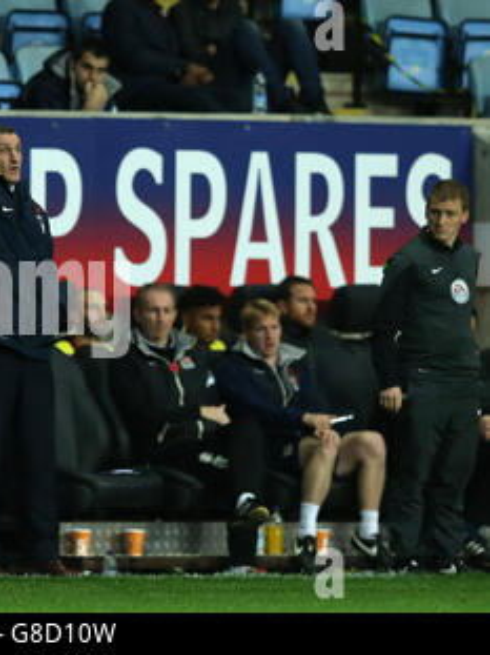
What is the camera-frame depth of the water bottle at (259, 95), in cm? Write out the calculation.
Edges: (259, 72), (259, 112)
Physical span across the view ≈ 25.4 cm
Span in the image = 112 - 72 = 40 px
Focal length ≈ 2450 px
Distance from the camera = focal length · physical span / span in the image = 2450 · 25.4 / 40 = 1555.8 cm
